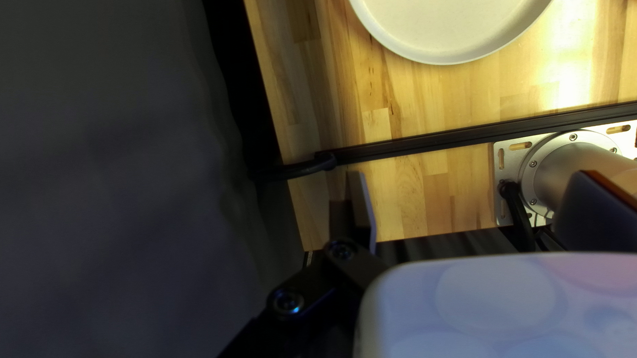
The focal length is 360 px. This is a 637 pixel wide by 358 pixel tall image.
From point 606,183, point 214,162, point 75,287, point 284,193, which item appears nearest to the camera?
point 606,183

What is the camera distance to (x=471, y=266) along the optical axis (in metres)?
0.076

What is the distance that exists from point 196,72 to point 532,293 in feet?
1.659

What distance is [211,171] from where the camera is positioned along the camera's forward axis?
48.7 centimetres

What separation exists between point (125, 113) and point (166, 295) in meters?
0.186

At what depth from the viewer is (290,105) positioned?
469 mm

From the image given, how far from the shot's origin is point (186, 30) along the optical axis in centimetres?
48.2

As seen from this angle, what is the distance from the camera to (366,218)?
11.1 cm

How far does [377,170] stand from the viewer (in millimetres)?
496

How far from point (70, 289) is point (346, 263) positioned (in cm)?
25.4

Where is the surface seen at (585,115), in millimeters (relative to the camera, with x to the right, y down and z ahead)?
(336, -90, 443)

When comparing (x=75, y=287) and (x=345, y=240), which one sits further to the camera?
(x=75, y=287)

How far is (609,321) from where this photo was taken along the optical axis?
0.064 m

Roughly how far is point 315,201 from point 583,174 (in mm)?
402

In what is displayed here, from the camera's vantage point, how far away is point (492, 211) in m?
0.508

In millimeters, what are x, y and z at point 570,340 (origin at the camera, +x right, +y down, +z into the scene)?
(44, 26, 61)

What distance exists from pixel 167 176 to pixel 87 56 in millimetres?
136

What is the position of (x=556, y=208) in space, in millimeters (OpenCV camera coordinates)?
(299, 27, 443)

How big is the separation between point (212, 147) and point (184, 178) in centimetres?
9.3

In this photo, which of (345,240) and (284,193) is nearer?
(345,240)

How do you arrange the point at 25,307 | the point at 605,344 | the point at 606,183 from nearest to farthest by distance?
the point at 605,344 → the point at 606,183 → the point at 25,307

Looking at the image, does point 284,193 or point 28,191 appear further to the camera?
point 284,193

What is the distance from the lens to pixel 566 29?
414 mm
